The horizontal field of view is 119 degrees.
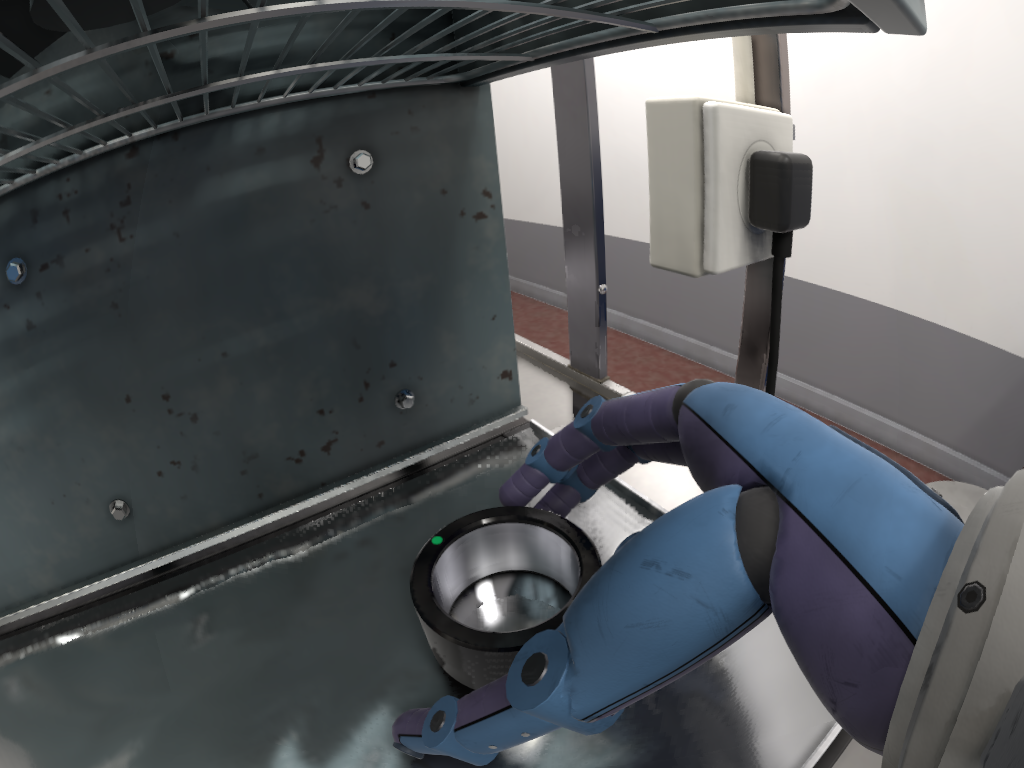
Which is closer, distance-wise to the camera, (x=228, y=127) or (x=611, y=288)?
(x=228, y=127)

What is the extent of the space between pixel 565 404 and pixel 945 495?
70.0 cm

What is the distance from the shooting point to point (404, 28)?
0.589ft

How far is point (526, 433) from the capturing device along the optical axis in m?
0.298

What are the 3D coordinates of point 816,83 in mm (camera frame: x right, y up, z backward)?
(1027, 1013, -1220)

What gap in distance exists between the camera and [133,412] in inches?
6.81

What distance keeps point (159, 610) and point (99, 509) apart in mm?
57

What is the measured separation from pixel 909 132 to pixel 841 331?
756 mm

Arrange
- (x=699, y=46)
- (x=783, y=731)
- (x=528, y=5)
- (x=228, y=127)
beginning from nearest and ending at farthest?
(x=528, y=5) < (x=783, y=731) < (x=228, y=127) < (x=699, y=46)

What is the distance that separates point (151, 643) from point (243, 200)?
204 mm

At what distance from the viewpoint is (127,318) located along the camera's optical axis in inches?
6.30

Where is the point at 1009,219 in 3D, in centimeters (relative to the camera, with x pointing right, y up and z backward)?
(144.3, 47.7, -84.3)

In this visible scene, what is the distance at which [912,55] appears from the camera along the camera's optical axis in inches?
35.23

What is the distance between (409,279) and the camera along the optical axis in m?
0.230

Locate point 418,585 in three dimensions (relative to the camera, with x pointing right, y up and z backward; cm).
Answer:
(-3.2, -7.0, -15.9)

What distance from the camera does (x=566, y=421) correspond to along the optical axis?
43.9 centimetres

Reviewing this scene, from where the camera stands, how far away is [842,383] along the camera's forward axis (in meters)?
1.559

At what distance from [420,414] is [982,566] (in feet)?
0.813

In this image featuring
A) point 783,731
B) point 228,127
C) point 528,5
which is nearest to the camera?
point 528,5

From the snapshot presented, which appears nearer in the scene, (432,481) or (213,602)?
(213,602)

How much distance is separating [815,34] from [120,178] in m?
1.879

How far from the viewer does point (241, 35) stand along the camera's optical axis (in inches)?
5.66

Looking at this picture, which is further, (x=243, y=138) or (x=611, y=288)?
(x=611, y=288)
